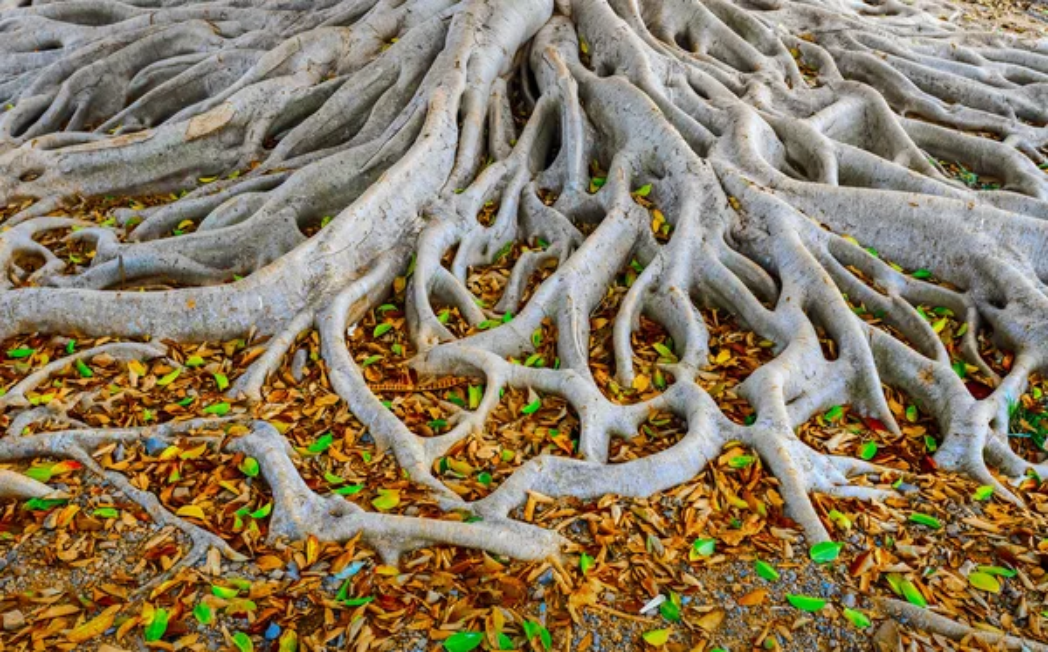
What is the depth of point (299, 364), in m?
4.148
